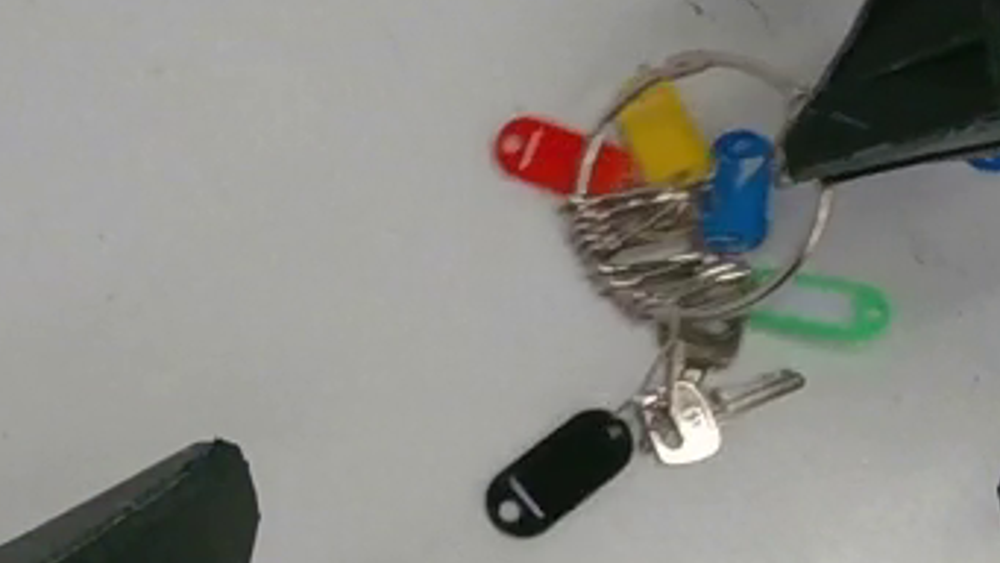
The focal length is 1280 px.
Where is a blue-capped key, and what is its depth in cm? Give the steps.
Location: (740, 153)
Edges: (733, 254), (742, 131)
Size in the image = sqrt((742 - 733)**2 + (254 - 131)**2) = 123 px
Real size ~ 4.1 cm
Depth = focal length * real size / size in the image = 1280 * 4.1 / 123 = 42.7 cm
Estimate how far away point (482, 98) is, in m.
0.427
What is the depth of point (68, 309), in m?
0.379
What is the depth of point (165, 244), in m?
0.391
